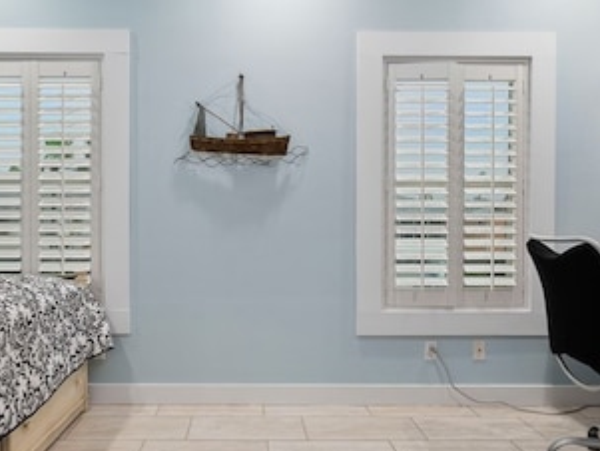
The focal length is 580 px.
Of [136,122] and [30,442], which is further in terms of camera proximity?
[136,122]

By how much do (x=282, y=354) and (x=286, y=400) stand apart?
0.25 m

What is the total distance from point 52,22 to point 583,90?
297cm

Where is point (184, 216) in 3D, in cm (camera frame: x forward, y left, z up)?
(315, 65, 5)

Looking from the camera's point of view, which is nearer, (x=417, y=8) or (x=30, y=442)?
(x=30, y=442)

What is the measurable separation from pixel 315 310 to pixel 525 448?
1188 mm

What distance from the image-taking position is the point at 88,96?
3.08 m

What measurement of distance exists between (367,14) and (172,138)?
4.20 feet

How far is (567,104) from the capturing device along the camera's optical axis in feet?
11.0

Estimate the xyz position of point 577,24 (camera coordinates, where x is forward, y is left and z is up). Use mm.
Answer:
(3347, -1527, 1120)

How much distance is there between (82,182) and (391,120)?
68.5 inches

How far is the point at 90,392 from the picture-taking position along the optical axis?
3111 millimetres

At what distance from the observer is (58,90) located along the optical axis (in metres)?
3.06

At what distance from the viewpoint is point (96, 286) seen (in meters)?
3.11

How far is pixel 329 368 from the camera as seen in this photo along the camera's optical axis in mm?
3247

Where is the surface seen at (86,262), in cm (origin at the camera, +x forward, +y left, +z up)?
(311, 119, -20)

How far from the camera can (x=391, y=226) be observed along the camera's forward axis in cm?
326

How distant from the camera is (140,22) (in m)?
3.11

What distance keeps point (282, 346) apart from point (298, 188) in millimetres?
879

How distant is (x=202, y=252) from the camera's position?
317 cm

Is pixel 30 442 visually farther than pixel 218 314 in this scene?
No
